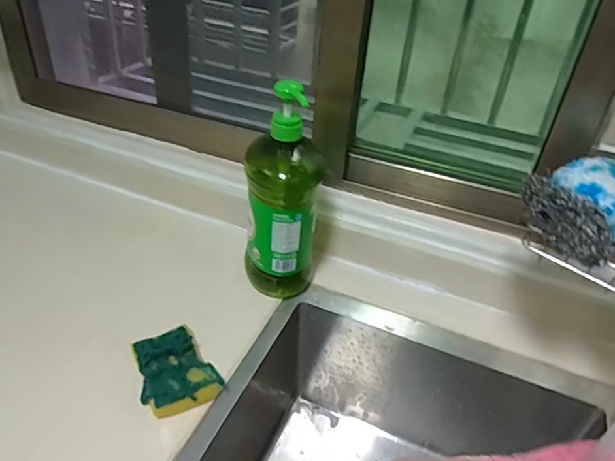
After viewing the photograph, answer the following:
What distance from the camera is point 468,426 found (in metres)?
0.724

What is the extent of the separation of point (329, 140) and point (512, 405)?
467 millimetres

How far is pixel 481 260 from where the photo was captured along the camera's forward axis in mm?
652

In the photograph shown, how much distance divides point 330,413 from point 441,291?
24.8cm

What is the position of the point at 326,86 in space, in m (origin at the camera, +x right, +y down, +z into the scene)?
(0.024, -0.186, 0.636)

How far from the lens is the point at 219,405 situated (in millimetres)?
524

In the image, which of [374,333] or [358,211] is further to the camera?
[358,211]

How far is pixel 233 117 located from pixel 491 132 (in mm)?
525

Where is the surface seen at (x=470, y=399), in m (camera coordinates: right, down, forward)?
(0.238, 0.247, 0.721)

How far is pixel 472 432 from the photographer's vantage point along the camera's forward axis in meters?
0.723

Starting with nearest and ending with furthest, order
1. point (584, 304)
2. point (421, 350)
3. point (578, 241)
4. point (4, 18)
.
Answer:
1. point (578, 241)
2. point (584, 304)
3. point (421, 350)
4. point (4, 18)

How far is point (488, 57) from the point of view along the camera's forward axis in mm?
1129

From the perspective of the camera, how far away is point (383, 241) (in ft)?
2.259

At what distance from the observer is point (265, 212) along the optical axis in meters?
0.591

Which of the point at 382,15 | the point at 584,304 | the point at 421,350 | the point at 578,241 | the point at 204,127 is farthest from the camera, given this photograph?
the point at 204,127

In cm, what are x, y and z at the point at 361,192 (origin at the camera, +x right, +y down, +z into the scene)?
(8.0, -5.6, 72.7)

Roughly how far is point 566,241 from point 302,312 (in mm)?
339

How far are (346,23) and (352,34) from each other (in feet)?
0.050

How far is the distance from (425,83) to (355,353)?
648mm

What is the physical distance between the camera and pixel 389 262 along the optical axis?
686mm

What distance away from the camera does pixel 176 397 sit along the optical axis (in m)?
0.496

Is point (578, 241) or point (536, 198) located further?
point (536, 198)

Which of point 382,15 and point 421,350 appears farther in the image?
point 382,15
